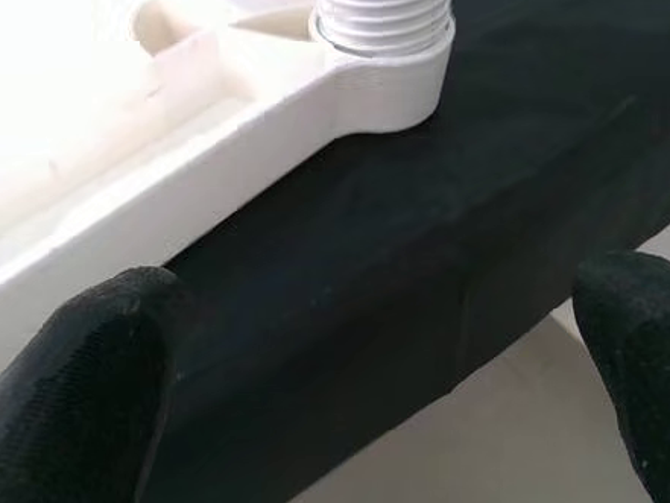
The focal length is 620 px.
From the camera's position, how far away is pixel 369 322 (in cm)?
21.4

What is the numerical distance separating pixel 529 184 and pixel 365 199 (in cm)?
6.7

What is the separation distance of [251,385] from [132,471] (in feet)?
0.39

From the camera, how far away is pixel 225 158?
0.19 meters

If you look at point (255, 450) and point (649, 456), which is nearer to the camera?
point (649, 456)

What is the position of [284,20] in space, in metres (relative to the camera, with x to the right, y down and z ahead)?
(-0.019, -0.088, 0.227)

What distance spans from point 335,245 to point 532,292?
9.9 cm

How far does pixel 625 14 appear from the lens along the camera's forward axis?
0.966 feet

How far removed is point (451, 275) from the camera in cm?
22.5

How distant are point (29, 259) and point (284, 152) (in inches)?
3.57

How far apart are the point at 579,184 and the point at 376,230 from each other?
9.3 centimetres

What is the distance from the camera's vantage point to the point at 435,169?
9.22 inches

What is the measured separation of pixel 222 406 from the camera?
191 mm

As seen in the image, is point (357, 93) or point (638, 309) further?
point (357, 93)

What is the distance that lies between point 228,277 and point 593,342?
133 mm

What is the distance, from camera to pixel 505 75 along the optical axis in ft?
0.88

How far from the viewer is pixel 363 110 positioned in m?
0.23

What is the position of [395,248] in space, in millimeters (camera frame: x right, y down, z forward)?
(21, -1, 217)

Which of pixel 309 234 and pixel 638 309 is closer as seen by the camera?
pixel 638 309

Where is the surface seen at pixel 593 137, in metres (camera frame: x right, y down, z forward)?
(0.108, -0.048, 0.253)

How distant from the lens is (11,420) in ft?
0.21
